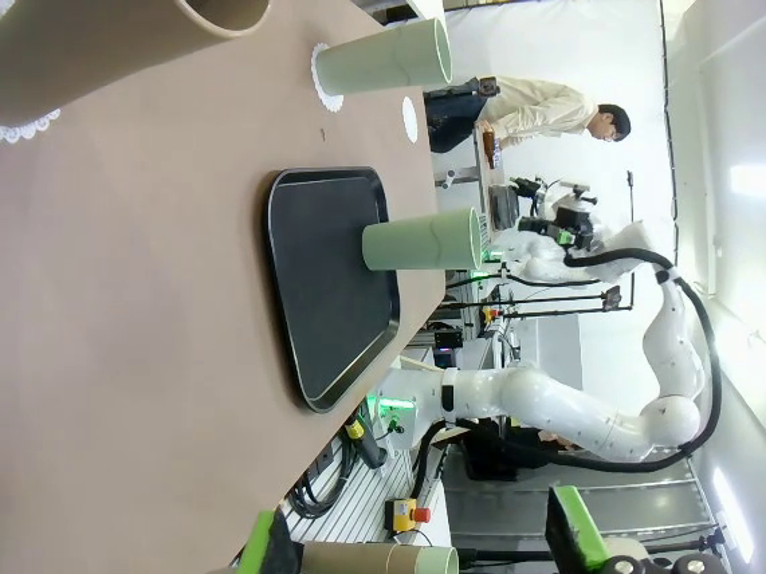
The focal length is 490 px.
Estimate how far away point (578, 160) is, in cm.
321.1
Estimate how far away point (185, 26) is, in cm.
12.9
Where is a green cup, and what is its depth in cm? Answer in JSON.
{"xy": [433, 242], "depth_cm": 63.1}
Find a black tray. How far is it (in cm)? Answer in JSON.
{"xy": [338, 307], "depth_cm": 59.7}
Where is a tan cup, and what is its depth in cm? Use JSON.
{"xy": [63, 47], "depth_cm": 12.7}
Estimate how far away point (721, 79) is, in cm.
269.9
